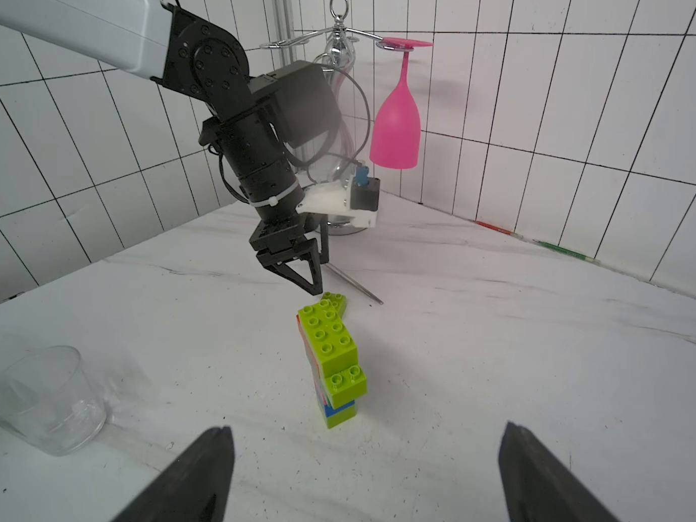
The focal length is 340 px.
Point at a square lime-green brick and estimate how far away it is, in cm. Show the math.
Position in the image: (346, 385)
Endpoints: (326, 395), (366, 378)
Size in the image = sqrt((366 - 326)^2 + (395 - 378)^2) = 43 px
Actual size: about 3.3 cm
Depth = focal length * actual size / size in the image = 340 * 3.3 / 43 = 26.1 cm
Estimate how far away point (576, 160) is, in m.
0.521
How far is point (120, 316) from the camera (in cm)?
47.9
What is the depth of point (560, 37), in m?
0.469
